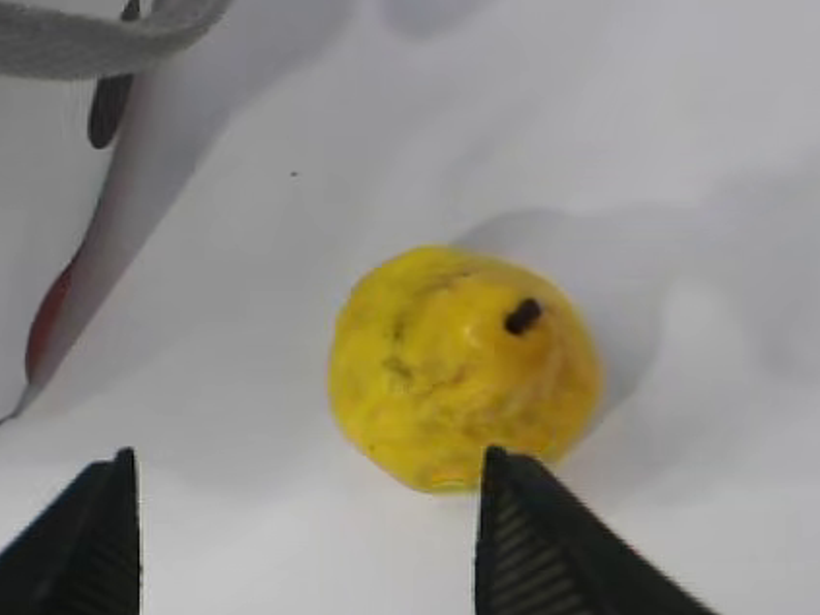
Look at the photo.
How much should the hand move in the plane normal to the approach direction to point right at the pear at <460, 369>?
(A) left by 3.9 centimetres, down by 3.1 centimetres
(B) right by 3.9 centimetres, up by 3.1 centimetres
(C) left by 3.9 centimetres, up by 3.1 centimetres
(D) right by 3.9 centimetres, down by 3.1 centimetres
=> D
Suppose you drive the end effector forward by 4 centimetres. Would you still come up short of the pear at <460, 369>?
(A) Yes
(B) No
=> A
